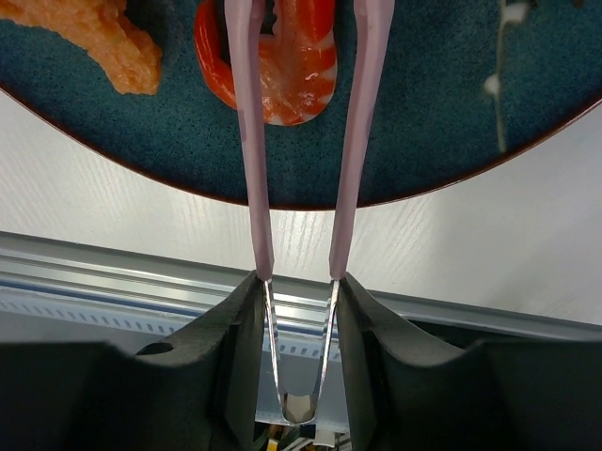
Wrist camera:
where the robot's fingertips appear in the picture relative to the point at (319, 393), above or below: above
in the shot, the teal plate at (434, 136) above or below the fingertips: above
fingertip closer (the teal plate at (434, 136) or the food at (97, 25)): the teal plate
